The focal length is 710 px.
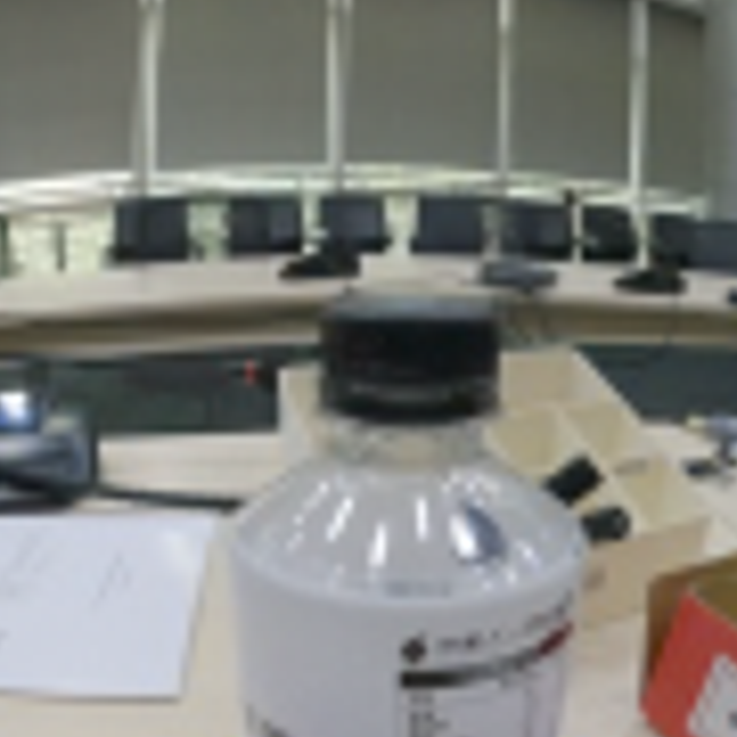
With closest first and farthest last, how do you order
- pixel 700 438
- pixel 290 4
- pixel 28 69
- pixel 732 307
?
pixel 700 438 → pixel 732 307 → pixel 28 69 → pixel 290 4

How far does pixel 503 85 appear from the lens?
542.0cm

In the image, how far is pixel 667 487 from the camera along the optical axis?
41.6 centimetres

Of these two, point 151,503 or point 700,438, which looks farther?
point 700,438

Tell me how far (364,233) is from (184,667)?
15.797 feet

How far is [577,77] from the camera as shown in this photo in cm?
555.7

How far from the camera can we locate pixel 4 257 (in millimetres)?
4348

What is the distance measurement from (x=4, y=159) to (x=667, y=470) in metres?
5.132

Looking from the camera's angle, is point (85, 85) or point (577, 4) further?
point (577, 4)

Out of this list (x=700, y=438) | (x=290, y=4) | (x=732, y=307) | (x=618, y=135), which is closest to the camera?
(x=700, y=438)

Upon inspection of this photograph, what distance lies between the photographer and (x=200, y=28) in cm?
465.9

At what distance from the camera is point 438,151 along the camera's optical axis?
5.415 m

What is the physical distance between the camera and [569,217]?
522.1 cm

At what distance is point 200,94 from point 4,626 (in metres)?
5.026

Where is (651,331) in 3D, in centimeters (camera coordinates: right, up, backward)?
(74.3, 11.4, -179.8)

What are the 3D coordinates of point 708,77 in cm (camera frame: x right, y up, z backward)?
(224.1, 206.2, -418.3)

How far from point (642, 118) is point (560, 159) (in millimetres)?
972

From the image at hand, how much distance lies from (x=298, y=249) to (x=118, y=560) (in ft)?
14.638

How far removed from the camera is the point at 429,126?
5.345 m

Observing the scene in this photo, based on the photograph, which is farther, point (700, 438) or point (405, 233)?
point (405, 233)

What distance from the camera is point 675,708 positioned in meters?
0.269

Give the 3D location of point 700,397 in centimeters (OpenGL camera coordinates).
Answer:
(99.9, -6.3, -200.5)

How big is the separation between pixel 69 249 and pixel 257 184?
1.423m
